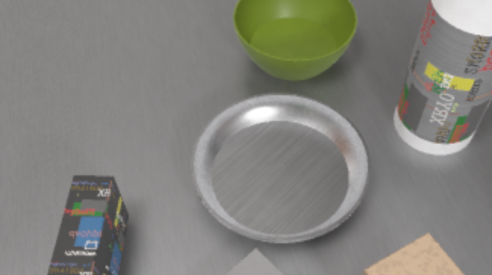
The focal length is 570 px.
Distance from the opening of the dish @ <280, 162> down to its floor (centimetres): 1.9
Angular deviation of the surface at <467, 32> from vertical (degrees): 0
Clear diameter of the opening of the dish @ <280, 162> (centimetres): 13.4
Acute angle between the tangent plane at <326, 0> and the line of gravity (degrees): 18
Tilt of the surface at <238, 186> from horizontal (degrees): 0
